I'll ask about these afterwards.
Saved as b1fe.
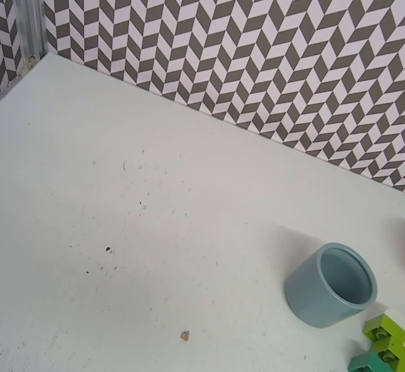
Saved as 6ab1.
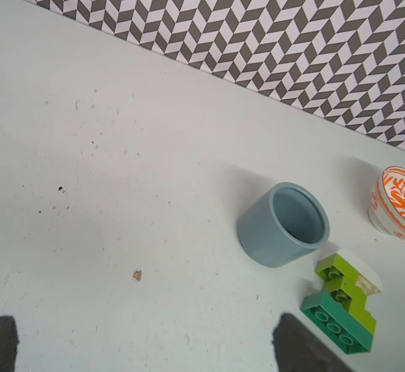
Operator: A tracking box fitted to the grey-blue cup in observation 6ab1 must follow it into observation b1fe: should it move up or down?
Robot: down
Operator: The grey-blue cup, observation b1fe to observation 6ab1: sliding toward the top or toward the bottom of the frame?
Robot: toward the top
